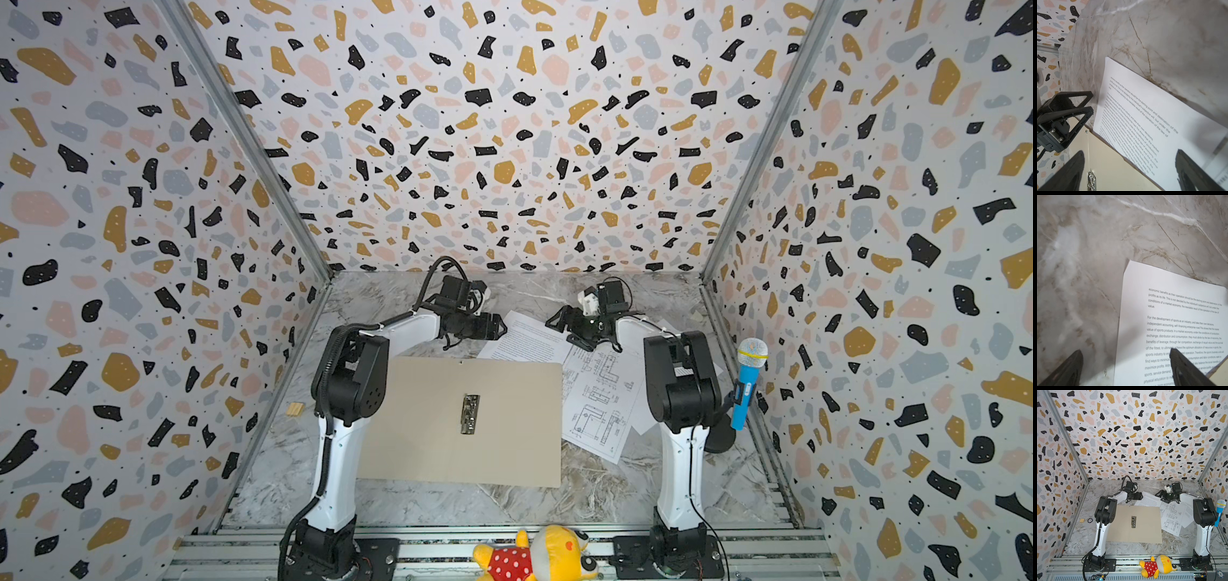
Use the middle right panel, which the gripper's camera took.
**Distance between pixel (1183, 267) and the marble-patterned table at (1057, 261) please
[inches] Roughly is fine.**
Approximately 6 inches.

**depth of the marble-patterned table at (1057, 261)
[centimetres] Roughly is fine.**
It's 10 centimetres away.

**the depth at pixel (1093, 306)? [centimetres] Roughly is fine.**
10 centimetres, roughly.

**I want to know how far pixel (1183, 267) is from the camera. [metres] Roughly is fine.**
Depth: 0.17 metres.

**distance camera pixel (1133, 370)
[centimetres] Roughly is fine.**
Somewhere near 11 centimetres.

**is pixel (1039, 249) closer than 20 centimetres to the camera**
Yes

